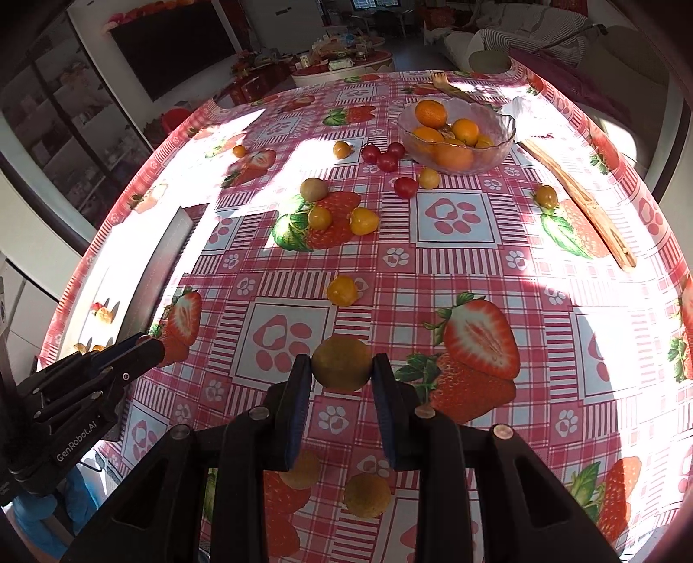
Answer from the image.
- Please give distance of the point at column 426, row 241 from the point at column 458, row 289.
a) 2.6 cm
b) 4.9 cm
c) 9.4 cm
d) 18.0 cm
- b)
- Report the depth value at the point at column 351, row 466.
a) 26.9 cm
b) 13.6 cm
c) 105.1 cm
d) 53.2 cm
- b)
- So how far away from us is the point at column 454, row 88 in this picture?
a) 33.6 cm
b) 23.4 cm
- a)
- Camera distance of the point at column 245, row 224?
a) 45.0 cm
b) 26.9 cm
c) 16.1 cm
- b)
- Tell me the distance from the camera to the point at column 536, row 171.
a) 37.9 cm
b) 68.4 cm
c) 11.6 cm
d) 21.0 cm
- d)
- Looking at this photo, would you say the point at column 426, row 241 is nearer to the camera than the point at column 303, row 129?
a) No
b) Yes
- b)
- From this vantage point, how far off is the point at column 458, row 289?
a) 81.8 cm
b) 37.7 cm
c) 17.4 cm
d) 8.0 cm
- c)
